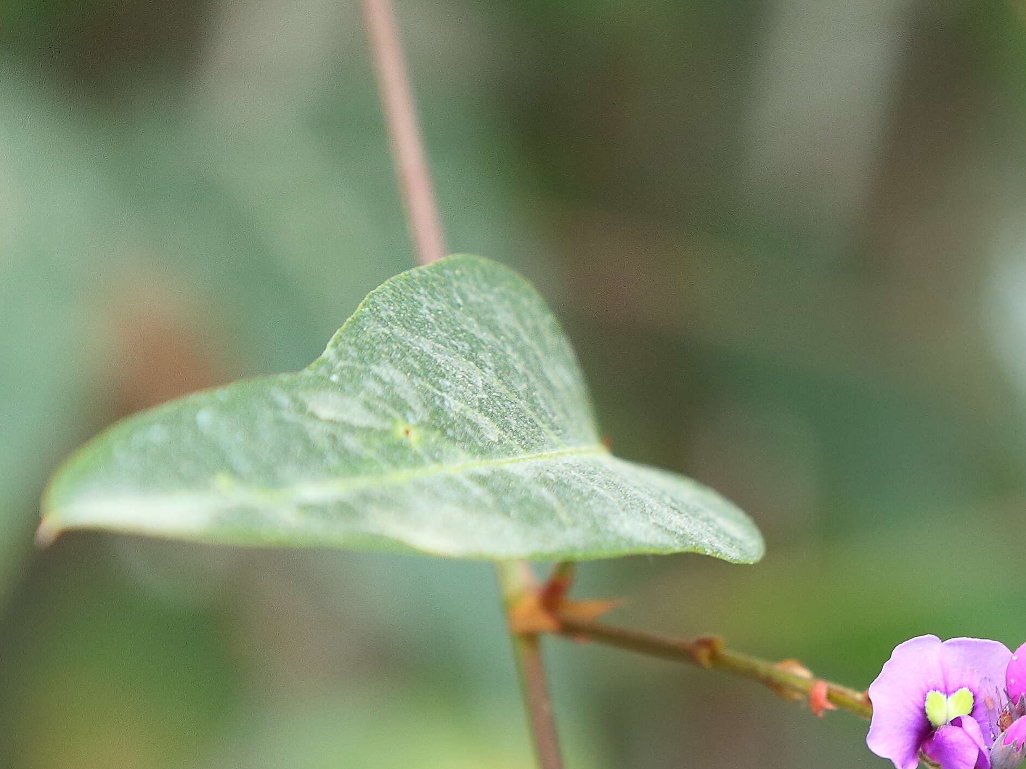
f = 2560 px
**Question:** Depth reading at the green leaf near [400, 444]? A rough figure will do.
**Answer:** 6 inches

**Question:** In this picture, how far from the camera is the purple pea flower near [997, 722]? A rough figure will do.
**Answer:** 6 inches

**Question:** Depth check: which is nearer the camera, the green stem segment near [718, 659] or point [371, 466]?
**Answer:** Point [371, 466]

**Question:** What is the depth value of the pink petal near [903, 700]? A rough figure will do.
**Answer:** 6 inches

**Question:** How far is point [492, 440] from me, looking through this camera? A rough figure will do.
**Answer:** 6 inches

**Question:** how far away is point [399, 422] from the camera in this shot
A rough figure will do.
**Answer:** 6 inches

